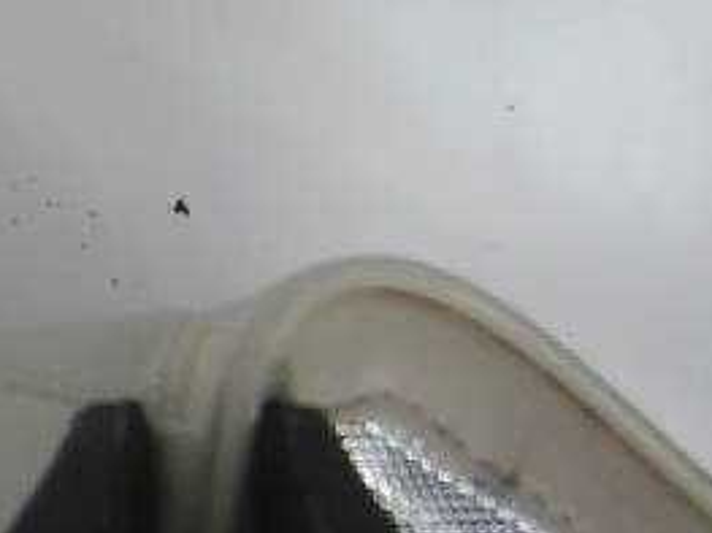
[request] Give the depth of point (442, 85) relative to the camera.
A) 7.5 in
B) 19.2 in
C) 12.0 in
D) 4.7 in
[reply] C)
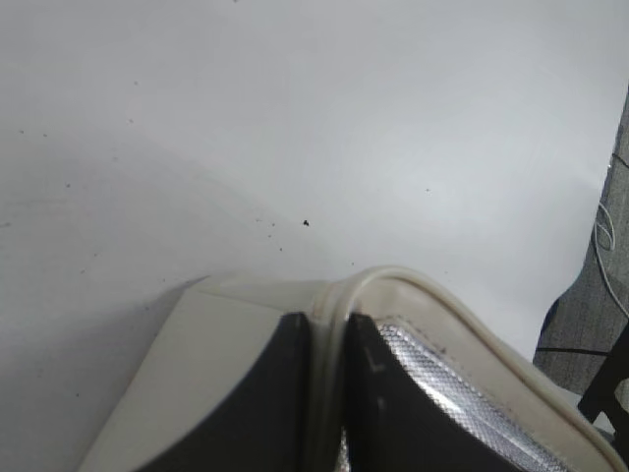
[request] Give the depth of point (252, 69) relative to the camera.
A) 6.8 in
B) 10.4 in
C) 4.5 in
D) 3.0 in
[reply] B)
